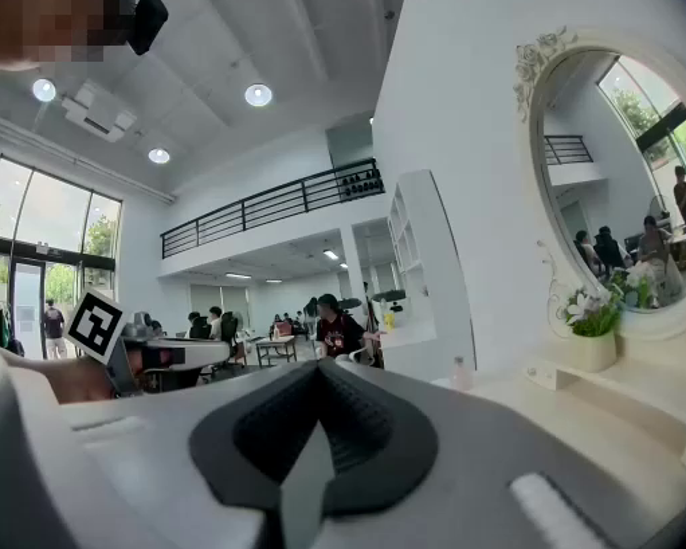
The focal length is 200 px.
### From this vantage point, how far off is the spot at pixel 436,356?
1.28m.

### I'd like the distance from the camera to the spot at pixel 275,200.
It's 4.27m away.

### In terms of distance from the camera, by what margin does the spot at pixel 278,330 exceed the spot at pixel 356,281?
The spot at pixel 278,330 is farther by 1.62m.

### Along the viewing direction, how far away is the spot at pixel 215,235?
4.44m.

